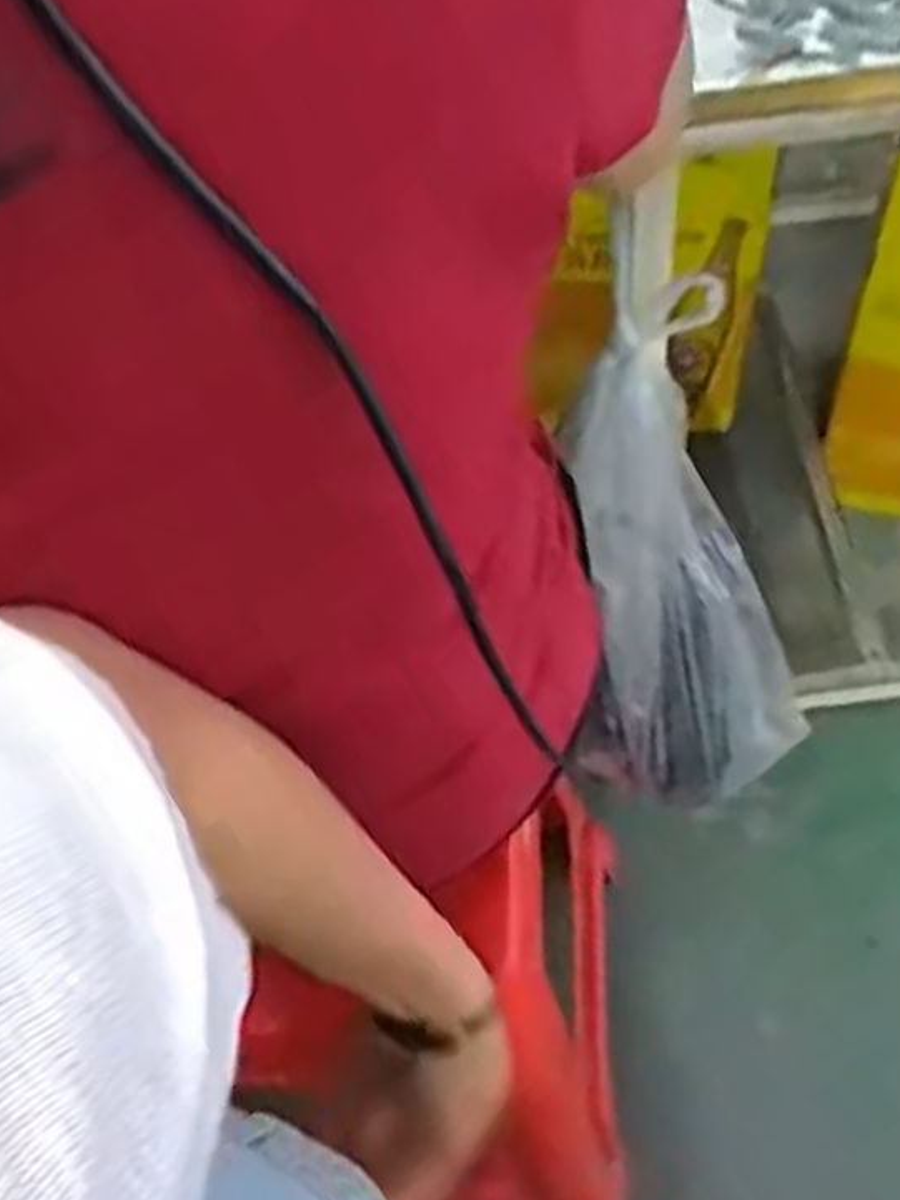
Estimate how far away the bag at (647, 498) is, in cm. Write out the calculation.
Opposite edges: (617, 204), (731, 799)
Physical span ~ 41.1 cm
Span in the image = sqrt((731 - 617)**2 + (799 - 204)**2) = 606 px
Focal length ~ 1230 px
Distance from the camera = focal length * physical span / span in the image = 1230 * 41.1 / 606 = 83.4 cm
